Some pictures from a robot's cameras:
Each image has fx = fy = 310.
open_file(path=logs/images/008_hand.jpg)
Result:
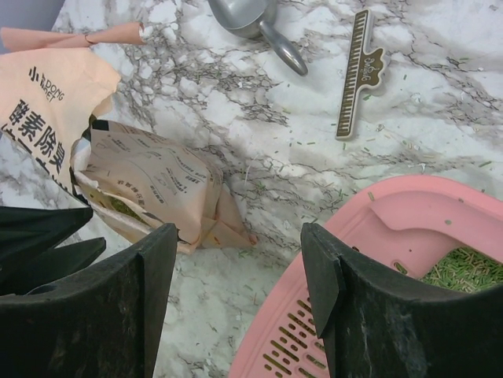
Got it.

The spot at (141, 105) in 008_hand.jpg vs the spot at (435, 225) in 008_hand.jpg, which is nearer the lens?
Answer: spot at (435, 225) in 008_hand.jpg
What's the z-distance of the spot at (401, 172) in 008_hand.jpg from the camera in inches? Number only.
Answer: 12.3
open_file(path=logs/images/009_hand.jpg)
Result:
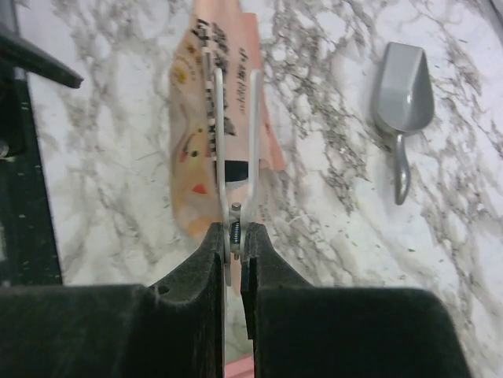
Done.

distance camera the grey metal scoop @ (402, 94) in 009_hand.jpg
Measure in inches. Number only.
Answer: 17.8
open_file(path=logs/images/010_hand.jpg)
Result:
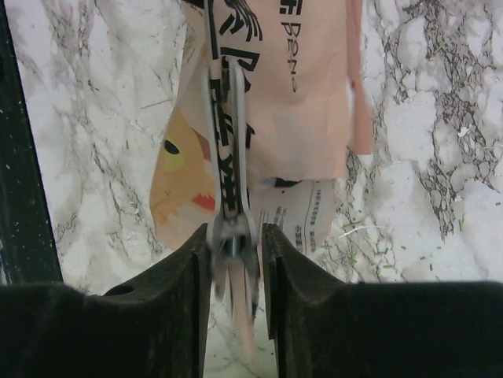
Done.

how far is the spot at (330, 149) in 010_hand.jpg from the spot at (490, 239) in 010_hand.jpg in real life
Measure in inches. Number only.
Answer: 7.6
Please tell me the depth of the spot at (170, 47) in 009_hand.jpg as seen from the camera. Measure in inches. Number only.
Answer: 17.8
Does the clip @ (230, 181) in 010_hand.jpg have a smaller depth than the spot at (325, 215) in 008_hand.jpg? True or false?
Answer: true
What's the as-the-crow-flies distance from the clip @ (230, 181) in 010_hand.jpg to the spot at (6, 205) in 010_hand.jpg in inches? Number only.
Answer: 12.5
